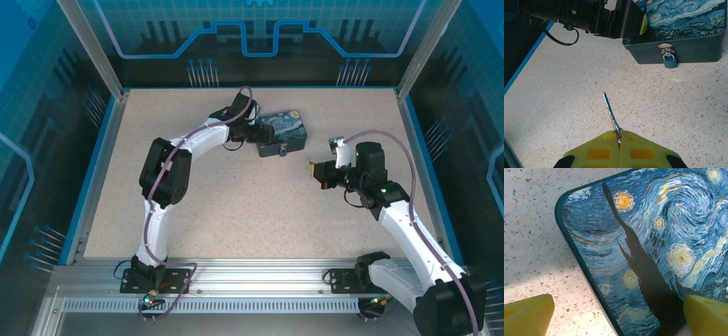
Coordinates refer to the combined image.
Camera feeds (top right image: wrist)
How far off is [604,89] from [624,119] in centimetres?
9.9

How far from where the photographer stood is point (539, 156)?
377 mm

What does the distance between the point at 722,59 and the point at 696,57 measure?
0.153 ft

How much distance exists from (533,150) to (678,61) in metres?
0.428

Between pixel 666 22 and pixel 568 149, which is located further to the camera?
pixel 568 149

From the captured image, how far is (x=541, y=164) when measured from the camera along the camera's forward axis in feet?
1.189

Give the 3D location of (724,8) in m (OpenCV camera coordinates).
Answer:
(0.165, -0.115, 0.221)

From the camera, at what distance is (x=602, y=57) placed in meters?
0.426

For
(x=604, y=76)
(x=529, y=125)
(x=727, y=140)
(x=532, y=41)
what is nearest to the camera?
(x=727, y=140)

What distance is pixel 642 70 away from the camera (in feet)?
1.108

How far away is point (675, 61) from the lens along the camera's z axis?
284mm

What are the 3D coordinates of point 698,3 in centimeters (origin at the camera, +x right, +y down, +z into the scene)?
(14.1, -13.7, 24.8)

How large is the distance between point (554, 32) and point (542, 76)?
24.1 cm

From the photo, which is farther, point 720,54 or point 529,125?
point 529,125

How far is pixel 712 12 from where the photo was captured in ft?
0.747

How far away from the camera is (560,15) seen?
0.769 ft

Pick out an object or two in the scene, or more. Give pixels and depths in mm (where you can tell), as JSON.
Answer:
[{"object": "swirl-painted tin", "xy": [687, 50], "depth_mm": 255}, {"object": "small blue padlock", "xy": [669, 60], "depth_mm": 284}, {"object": "key", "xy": [610, 112]}]

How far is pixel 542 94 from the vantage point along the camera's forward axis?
495 mm
